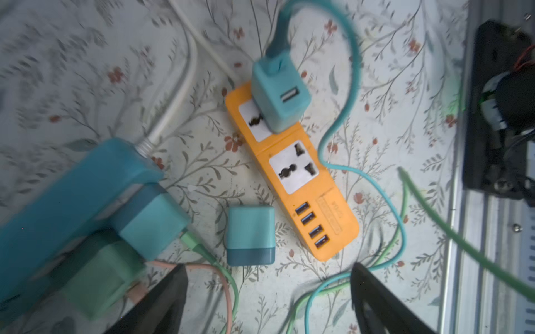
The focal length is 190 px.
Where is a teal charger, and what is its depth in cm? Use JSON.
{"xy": [279, 98], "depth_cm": 11.7}
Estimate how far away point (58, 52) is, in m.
0.174
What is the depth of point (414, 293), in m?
0.197
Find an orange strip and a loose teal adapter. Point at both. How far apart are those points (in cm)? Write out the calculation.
Orange strip: at (292, 173), depth ≈ 16.1 cm
Loose teal adapter: at (250, 234), depth ≈ 15.5 cm
Offset across the image ≈ 5.9 cm
Depth offset = 16.1 − 15.5 = 0.6 cm
Total distance = √(offset across the image² + depth offset²) = √(5.9² + 0.6²) = 5.9 cm
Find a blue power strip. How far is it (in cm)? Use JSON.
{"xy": [72, 188], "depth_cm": 12.1}
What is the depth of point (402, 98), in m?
0.215
